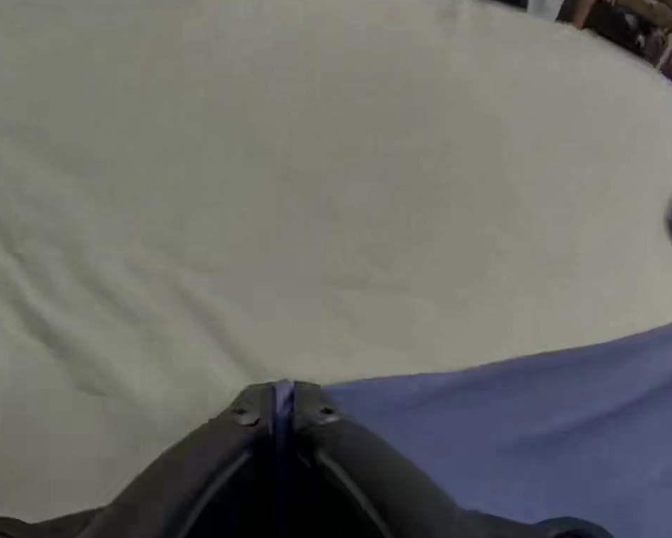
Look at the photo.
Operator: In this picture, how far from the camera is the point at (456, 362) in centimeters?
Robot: 20.7 cm
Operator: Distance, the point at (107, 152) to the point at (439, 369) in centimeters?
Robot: 23.6 cm
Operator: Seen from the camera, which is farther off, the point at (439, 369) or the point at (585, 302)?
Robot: The point at (585, 302)
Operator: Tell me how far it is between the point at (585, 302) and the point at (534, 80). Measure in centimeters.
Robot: 35.7 cm
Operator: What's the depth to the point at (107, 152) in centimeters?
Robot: 22.2 cm
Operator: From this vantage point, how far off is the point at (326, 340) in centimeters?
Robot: 19.5 cm
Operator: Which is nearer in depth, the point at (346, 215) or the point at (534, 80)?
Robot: The point at (346, 215)
